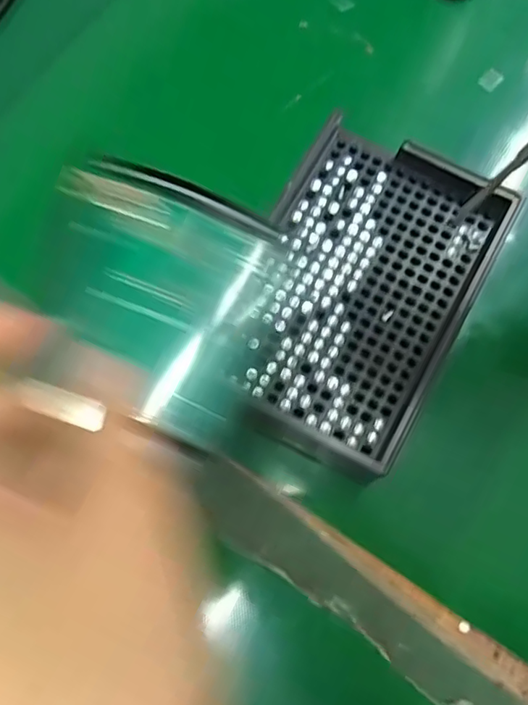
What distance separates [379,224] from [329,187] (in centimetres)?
2.7

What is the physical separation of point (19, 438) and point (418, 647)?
0.577ft

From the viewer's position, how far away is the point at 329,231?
0.254 m

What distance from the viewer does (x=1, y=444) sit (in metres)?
0.102

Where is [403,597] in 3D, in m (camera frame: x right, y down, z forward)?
(0.055, 0.097, 0.217)

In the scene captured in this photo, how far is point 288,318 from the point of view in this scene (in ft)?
0.786

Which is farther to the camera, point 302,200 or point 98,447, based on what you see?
point 302,200

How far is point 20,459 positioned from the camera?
0.335 feet

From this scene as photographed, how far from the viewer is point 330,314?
0.789ft

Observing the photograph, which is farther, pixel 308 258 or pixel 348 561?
pixel 308 258

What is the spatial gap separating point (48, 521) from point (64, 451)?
0.064 feet

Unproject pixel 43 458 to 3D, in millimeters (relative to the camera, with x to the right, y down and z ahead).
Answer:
(-43, 21, 106)

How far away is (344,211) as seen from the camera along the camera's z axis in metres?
0.258

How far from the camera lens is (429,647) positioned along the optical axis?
209mm

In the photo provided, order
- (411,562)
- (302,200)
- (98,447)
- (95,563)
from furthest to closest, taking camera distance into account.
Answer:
(411,562), (302,200), (98,447), (95,563)

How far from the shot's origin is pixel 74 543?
0.310ft

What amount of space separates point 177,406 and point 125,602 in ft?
0.195

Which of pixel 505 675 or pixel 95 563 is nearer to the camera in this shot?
pixel 95 563

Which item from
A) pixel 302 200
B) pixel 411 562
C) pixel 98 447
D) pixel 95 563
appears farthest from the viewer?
pixel 411 562

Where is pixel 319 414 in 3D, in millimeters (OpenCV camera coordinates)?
(22, 26, 224)

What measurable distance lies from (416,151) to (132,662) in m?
0.238

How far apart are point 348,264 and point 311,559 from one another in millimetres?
123

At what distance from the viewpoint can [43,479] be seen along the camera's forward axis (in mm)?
102
